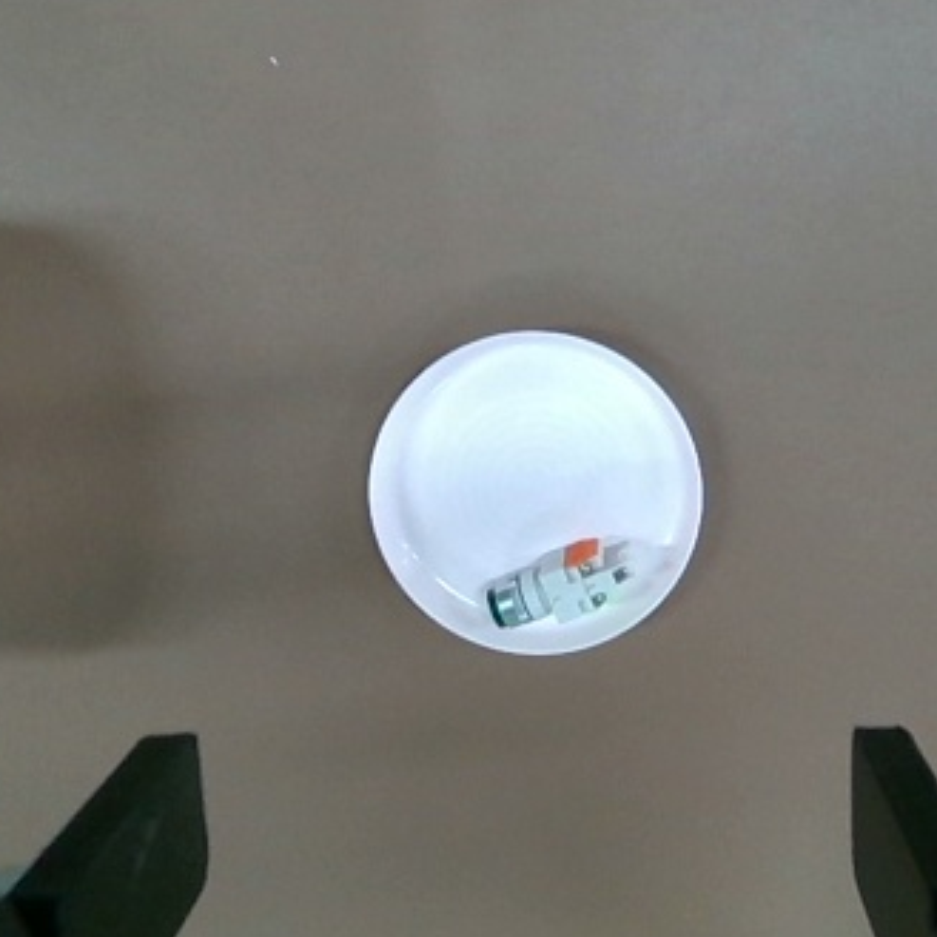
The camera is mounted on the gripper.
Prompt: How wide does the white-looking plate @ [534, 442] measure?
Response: 18.3 centimeters

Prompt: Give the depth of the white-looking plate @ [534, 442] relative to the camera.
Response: 61.4 centimeters

